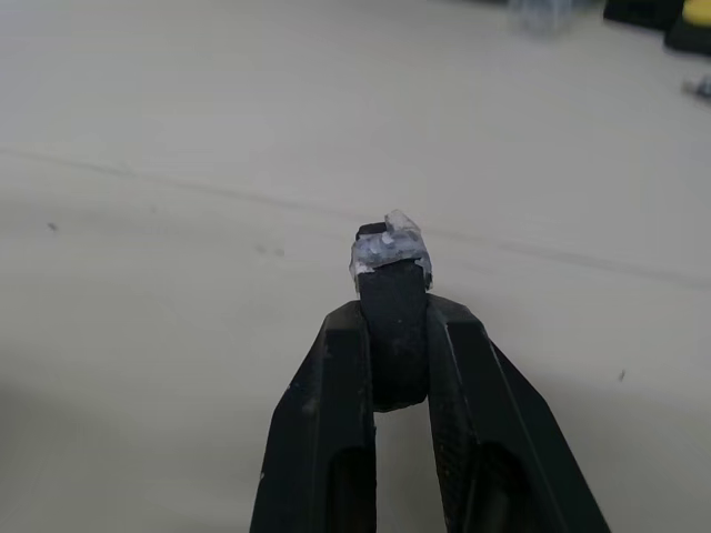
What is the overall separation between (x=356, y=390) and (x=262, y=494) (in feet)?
0.064

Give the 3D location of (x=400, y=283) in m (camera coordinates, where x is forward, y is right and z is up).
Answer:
(0.090, 0.011, -0.003)

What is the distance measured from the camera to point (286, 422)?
64mm

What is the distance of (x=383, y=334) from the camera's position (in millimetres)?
84

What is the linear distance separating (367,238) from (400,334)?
2.5 cm

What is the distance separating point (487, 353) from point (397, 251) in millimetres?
31

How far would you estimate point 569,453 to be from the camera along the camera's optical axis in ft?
0.199

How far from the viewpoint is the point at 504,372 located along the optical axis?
0.224ft

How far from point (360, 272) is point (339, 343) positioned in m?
0.022

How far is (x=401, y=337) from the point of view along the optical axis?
0.083 meters

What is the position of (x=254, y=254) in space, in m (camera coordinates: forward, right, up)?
(0.176, -0.038, 0.005)

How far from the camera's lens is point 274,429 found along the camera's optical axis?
64mm

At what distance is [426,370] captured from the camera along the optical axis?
3.25 inches

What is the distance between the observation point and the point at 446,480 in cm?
7.3

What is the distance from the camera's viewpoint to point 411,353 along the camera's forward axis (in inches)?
3.25

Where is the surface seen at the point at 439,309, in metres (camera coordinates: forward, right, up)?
(0.084, 0.017, -0.008)
